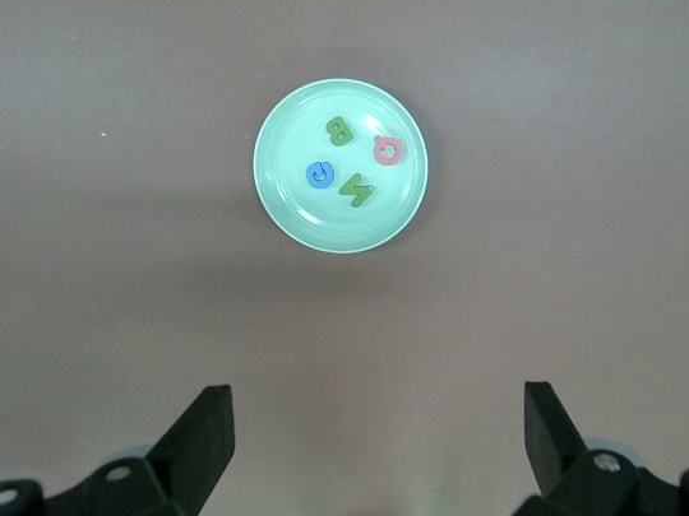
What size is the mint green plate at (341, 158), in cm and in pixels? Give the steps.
Actual span ~ 19.8 cm
Opposite edges: (340, 79), (340, 252)
Span in pixels = 252 - 79 = 173 px
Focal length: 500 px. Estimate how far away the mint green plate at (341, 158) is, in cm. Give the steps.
Depth = focal length * actual span / span in pixels = 500 * 19.8 / 173 = 57.2 cm
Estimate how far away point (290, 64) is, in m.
0.567
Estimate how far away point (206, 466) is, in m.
0.129
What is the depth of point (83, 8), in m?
0.559
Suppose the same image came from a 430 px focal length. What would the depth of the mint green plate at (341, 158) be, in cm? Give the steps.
Depth = focal length * actual span / span in pixels = 430 * 19.8 / 173 = 49.2 cm
